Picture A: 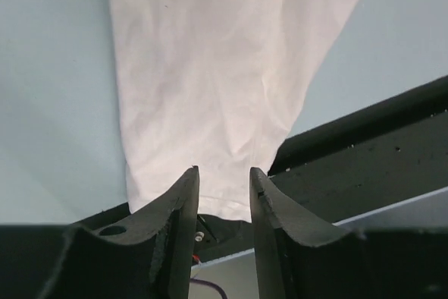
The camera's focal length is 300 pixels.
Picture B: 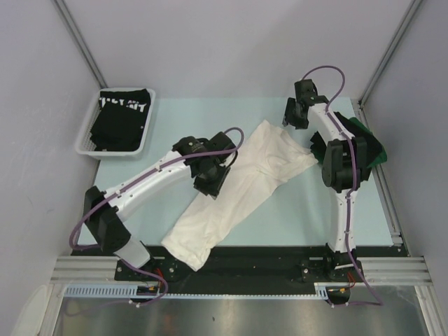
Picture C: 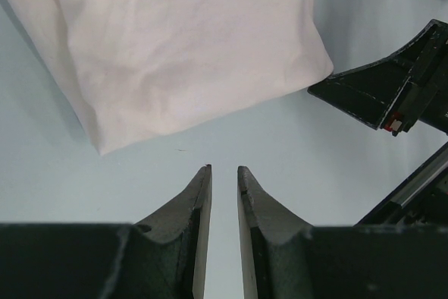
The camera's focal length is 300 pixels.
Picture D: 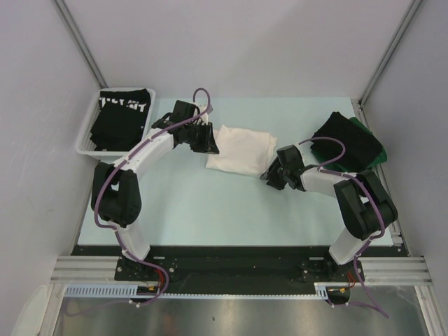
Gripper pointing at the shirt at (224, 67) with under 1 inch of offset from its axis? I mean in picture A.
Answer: No
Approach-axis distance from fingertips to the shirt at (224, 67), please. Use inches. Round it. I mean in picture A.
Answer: Around 5 inches to go.
